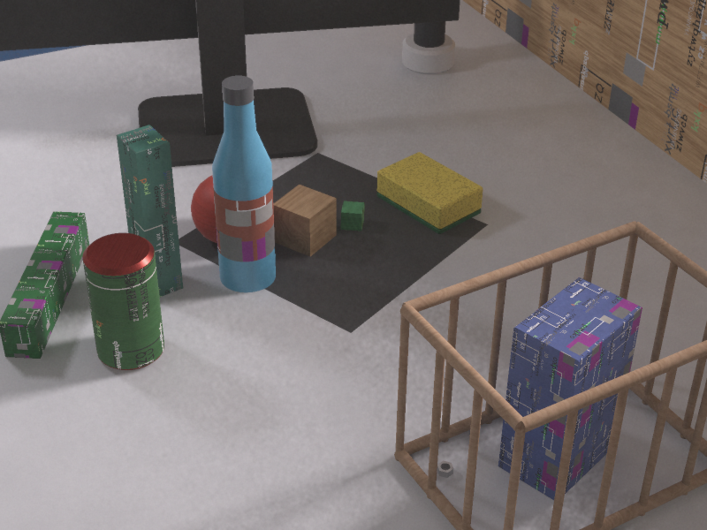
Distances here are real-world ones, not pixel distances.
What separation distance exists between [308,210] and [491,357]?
0.327 m

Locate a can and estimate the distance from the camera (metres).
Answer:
(124, 300), 1.107 metres

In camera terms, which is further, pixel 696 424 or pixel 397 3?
pixel 397 3

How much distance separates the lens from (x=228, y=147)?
117.5 cm

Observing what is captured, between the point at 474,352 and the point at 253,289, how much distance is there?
245 millimetres

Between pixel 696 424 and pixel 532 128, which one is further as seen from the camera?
pixel 532 128

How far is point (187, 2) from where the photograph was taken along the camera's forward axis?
1430mm

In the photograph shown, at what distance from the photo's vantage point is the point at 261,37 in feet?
5.787

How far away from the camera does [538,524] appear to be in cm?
100.8

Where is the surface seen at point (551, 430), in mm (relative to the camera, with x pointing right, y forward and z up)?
(163, 992, -137)

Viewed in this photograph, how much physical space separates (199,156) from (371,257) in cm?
28.6

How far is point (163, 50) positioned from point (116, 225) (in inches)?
17.66

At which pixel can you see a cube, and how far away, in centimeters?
(353,215), 134.7 centimeters

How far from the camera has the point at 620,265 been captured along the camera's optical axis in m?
1.309

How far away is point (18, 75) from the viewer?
165.9cm

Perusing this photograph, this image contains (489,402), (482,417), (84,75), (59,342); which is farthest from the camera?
(84,75)

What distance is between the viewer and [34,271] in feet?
3.996

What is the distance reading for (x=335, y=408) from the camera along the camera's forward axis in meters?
1.121

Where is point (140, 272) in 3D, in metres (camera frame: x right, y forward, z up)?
(-0.196, 1.099, -0.007)
